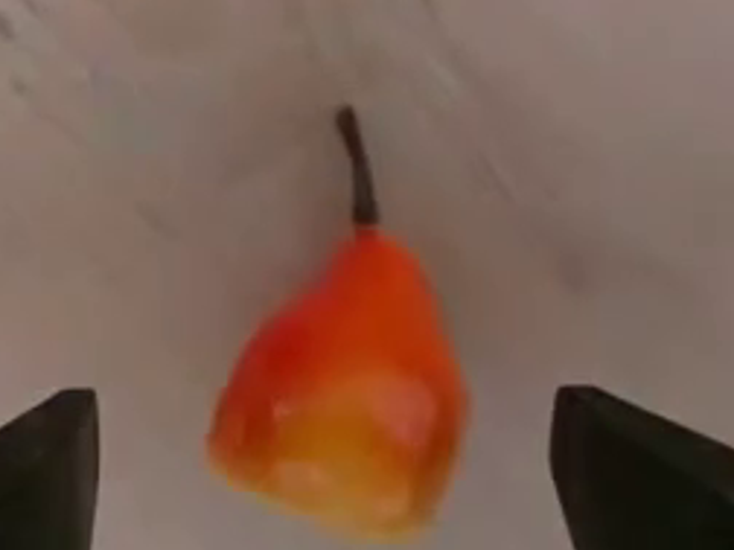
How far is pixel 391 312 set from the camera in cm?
11.8

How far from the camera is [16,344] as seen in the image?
0.130 metres

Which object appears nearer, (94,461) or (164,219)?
(94,461)

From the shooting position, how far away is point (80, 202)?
0.125m

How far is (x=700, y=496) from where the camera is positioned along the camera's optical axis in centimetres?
8.2

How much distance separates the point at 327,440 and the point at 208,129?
0.044 m

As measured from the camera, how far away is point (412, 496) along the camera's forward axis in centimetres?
11.8

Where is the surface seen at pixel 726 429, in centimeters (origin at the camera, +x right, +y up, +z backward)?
(4.9, -2.2, -14.0)

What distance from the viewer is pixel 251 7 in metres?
0.120

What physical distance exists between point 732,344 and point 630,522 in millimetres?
52

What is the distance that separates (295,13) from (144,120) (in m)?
0.024

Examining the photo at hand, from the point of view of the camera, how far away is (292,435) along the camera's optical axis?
4.51 inches

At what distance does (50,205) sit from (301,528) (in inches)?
2.37

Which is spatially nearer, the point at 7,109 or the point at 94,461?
the point at 94,461

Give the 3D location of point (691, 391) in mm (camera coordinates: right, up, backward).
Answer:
(44, -16, -138)

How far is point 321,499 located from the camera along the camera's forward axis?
11.8cm

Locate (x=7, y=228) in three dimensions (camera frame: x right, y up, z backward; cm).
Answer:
(-5.0, 0.7, -12.5)

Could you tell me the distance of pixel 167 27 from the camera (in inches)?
4.70

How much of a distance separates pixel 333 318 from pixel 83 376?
4.1 cm
